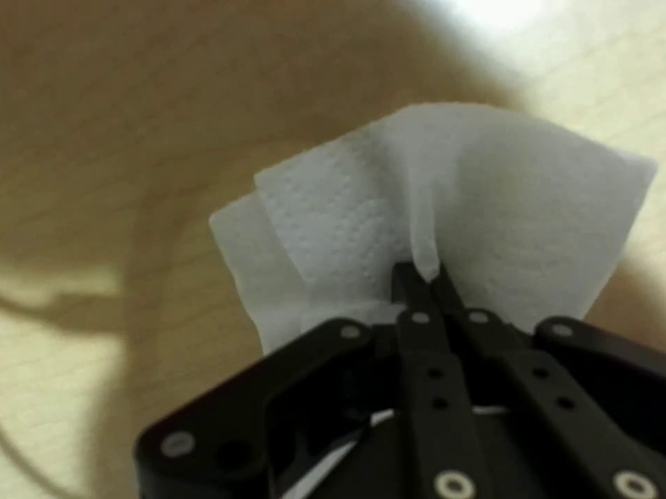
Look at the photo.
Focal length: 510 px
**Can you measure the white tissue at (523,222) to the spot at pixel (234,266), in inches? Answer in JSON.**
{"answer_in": 3.8}

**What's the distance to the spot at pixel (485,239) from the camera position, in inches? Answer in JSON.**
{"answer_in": 6.7}

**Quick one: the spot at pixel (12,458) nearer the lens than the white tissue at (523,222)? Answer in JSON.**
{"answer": false}

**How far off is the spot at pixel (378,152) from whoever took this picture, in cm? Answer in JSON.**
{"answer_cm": 16.2}

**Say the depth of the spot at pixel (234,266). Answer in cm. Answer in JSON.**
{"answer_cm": 17.3}

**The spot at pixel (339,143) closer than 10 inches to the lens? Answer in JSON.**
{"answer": true}

